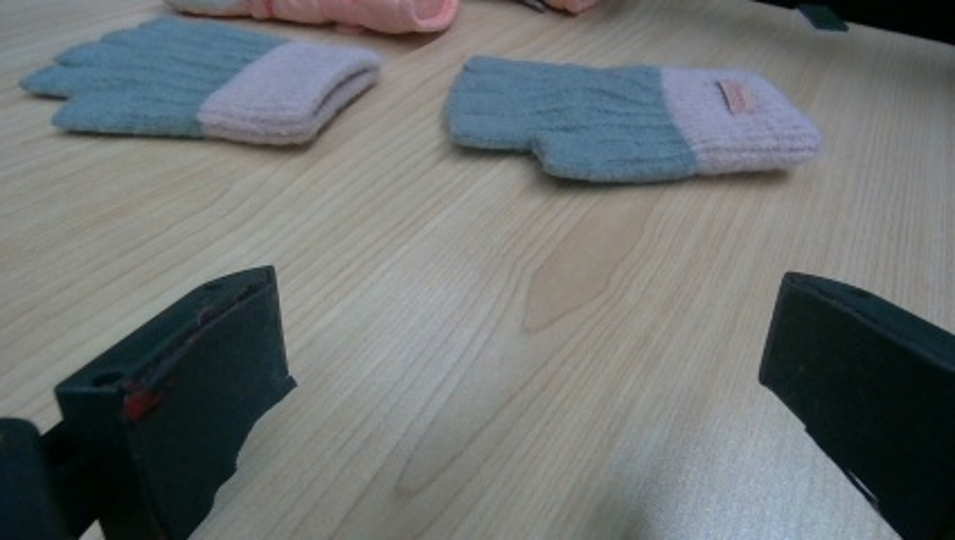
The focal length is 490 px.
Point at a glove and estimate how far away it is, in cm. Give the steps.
Location: (174, 77)
Edge pixels: (40, 70), (363, 90)
Size in the image = √((363 − 40)² + (90 − 70)²) = 324 px
True size ≈ 15.8 cm
Distance from the camera = focal length × true size / size in the image = 490 × 15.8 / 324 = 23.9 cm
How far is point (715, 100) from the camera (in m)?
0.22
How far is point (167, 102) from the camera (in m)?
0.22
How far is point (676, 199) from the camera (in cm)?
19.7
